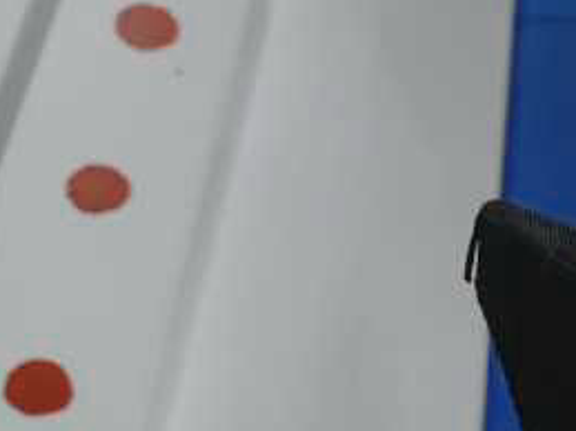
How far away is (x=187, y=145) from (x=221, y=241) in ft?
0.093

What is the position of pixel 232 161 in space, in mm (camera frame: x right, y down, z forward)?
(-16, -16, 408)

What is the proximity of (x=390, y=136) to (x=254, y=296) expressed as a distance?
71 mm

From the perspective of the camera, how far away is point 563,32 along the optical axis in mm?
457

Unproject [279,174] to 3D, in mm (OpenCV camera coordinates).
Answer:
(-3, -12, 408)

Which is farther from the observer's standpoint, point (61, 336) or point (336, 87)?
point (336, 87)

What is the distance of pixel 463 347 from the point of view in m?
0.381

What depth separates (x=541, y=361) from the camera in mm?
144

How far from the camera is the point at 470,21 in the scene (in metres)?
0.451

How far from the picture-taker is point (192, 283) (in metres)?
0.379

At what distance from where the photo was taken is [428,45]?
0.443 metres

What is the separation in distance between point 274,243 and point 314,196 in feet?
0.067

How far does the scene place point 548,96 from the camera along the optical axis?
44.1 cm

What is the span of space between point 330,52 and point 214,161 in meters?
0.064

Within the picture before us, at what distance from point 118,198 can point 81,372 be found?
53 millimetres

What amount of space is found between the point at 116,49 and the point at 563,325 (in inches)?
11.26

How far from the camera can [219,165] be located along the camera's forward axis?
400 mm

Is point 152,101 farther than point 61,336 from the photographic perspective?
Yes

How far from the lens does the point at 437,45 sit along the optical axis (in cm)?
44.4

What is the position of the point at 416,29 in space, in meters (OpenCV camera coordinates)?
(0.041, -0.058, 0.447)

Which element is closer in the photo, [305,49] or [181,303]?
[181,303]
